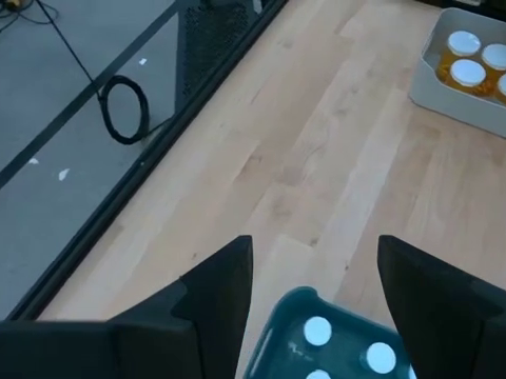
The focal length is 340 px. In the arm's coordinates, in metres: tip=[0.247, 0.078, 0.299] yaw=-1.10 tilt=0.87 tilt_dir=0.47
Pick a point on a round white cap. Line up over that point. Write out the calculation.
Round white cap: at (317, 331)
Where the gripper would land: (296, 346)
Offset right in the picture ≈ 0.020 m
Offset up in the picture ≈ 0.008 m
Picture right, in the arm's axes = (cos(yaw), sin(yaw)) = (cos(-1.10), sin(-1.10)) = (0.454, -0.891)
Picture up, in the arm's axes = (-sin(yaw), cos(yaw)) = (0.891, 0.454)
Move = offset right * picture right + offset up * picture up = 0.020 * (0.454, -0.891) + 0.008 * (0.891, 0.454) = (0.016, -0.014) m
Target = tip + move = (0.247, 0.078) + (0.016, -0.014) = (0.263, 0.064) m
Length of the move = sqrt(0.016^2 + (-0.014)^2) = 0.021 m
Lined up before moving (within 0.02 m)? 0.021 >= 0.02, so no
